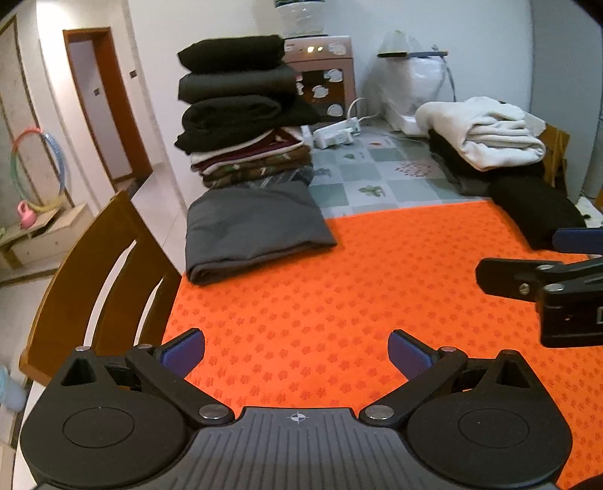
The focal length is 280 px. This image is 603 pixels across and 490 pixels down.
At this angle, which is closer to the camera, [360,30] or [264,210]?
[264,210]

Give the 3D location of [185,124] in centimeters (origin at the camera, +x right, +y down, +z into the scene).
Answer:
(-20.4, -25.2, 44.1)

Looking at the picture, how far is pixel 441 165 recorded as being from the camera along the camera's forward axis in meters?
0.611

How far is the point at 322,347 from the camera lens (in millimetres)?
324

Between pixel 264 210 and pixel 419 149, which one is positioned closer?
pixel 264 210

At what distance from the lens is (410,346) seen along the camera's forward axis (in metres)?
0.110

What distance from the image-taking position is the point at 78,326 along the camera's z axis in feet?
1.114

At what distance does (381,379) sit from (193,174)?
1.200 m

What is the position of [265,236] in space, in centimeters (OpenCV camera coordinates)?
(-4.8, -4.0, 42.7)

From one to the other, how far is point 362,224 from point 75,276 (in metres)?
0.511

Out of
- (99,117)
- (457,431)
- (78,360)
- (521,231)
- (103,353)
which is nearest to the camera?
(457,431)

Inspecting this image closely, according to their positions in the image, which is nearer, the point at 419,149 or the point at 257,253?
the point at 257,253

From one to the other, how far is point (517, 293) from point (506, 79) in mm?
1457

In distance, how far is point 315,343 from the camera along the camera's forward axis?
12.97 inches

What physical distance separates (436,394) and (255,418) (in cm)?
5.0

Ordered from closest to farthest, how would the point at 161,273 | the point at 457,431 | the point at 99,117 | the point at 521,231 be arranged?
the point at 457,431 → the point at 521,231 → the point at 161,273 → the point at 99,117

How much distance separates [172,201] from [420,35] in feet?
7.486

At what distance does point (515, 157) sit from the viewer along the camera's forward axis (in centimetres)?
43.3

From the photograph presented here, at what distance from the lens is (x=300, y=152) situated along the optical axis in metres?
0.496

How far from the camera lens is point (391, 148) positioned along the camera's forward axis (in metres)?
0.742

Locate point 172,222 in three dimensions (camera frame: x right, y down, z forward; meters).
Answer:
(-0.990, -0.322, 2.066)

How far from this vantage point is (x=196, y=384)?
0.300m

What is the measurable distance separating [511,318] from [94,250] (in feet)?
2.248
